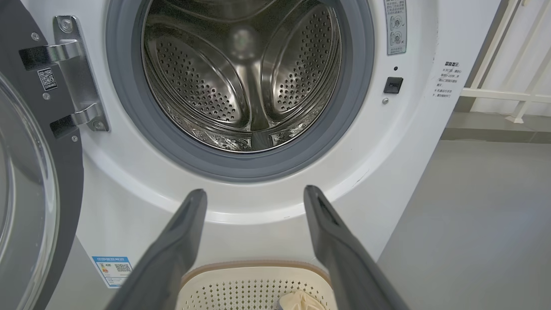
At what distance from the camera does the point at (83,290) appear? 48.1 cm
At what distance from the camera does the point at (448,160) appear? 107.9 cm
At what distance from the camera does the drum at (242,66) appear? 59.8 cm
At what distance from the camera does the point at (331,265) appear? 8.1 cm
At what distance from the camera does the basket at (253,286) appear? 46.0 cm
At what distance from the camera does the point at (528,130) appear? 122.5 cm
